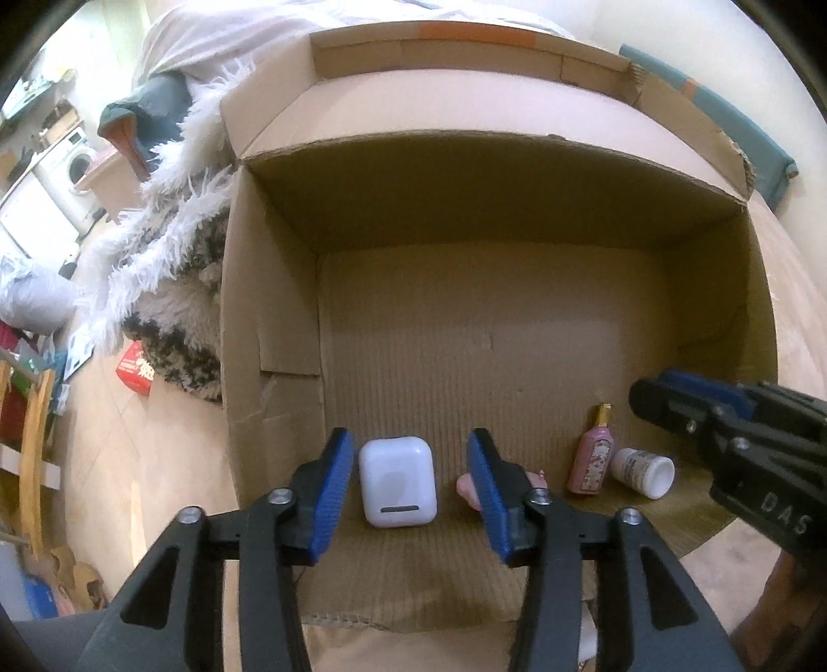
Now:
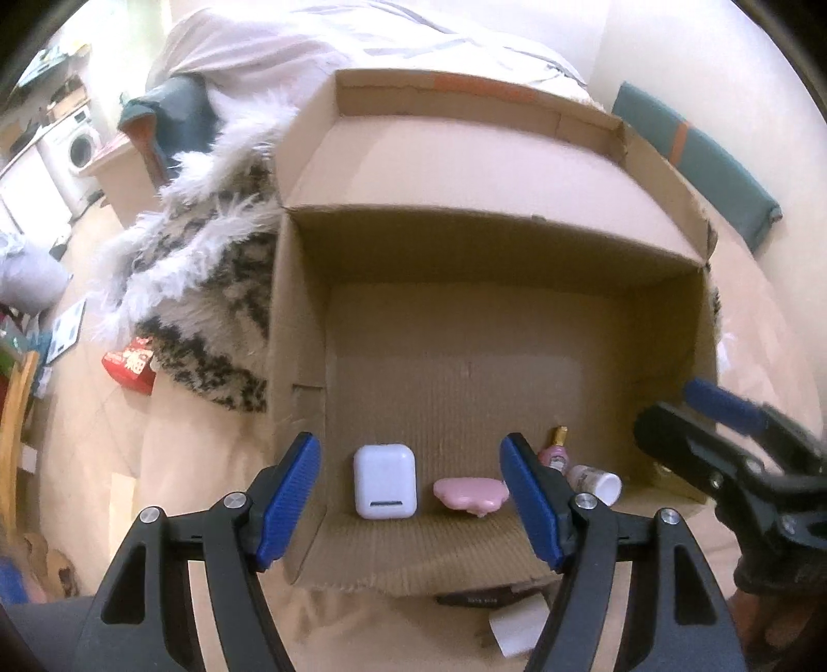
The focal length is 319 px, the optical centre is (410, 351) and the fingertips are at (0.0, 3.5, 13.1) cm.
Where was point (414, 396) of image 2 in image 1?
[427, 377]
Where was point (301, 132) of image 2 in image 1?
[265, 86]
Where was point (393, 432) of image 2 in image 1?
[404, 423]
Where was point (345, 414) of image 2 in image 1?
[346, 404]
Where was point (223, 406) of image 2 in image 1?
[215, 405]
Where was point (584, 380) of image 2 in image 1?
[626, 347]
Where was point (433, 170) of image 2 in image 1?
[419, 102]
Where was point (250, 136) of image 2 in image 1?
[216, 104]
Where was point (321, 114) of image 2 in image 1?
[293, 72]
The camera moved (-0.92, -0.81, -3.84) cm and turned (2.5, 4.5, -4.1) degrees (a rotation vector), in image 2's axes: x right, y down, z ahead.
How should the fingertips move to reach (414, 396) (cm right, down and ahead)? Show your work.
Match in image 1: (427, 377)
Lens distortion: small
With the camera's turn undone = (427, 377) rotated by (-2.5, -4.5, 4.1) degrees = (400, 391)
Disparity in x = 400 - 414 = -14 px
Pixels from centre = 400 - 410 = -10 px
Depth = (focal length * move right - pixels from centre * move ahead) / disparity = (319 * (-0.92) - (-10) * (-3.84)) / (-14) = (-293.48 - 38.4) / (-14) = -331.88 / (-14) = 23.7 cm
Right of the camera = (x - centre x) * depth / focal length = (414 - 410) * 23.7 / 319 = 0.3 cm
Down from the camera = (y - centre y) * depth / focal length = (396 - 351) * 23.7 / 319 = 3.3 cm
Offset = (right, down, depth) - fingertips = (0.3, 3.3, 23.7) - (0.0, 3.5, 13.1) = (0.3, -0.2, 10.6) cm
Between the fingers? no
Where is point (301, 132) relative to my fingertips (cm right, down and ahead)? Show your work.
Match in image 1: (265, 86)
Lens distortion: too large to triangulate
Estimated depth ~ 14.5 cm
Right of the camera ~ -6.3 cm
Down from the camera ~ -12.7 cm
Offset = (right, down, depth) - fingertips = (-6.3, -12.7, 14.5) - (0.0, 3.5, 13.1) = (-6.3, -16.2, 1.4) cm
Between the fingers? no
